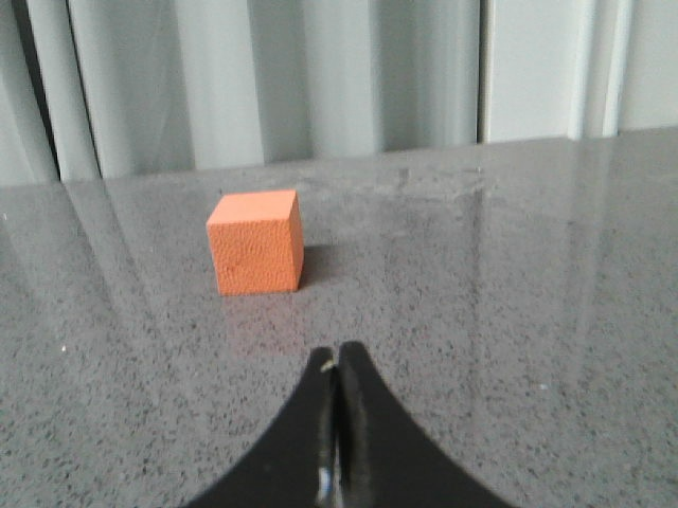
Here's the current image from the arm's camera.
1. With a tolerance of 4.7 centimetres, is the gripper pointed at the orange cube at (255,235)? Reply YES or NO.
NO
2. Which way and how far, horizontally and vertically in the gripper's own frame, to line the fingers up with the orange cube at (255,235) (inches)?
2.4 to the left and 2.2 down
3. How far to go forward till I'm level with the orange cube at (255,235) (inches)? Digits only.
9.9
